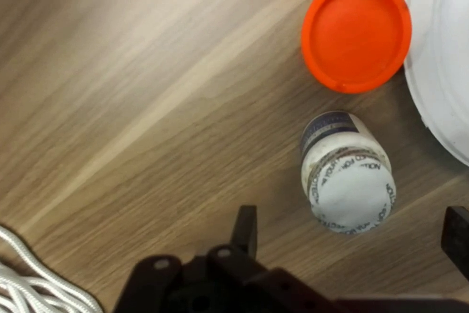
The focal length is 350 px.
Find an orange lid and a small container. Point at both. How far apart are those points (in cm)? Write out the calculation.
Orange lid: pixel (356, 26), depth: about 16.1 cm
Small container: pixel (346, 170), depth: about 15.3 cm
Gap across the image: about 6.7 cm
Depth gap = 16.1 - 15.3 = 0.8 cm
Distance = sqrt(gap across the image^2 + depth gap^2) = sqrt(6.7^2 + 0.8^2) = 6.7 cm
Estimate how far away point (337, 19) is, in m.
0.161
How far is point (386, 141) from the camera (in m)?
0.234
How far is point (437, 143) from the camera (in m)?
0.233
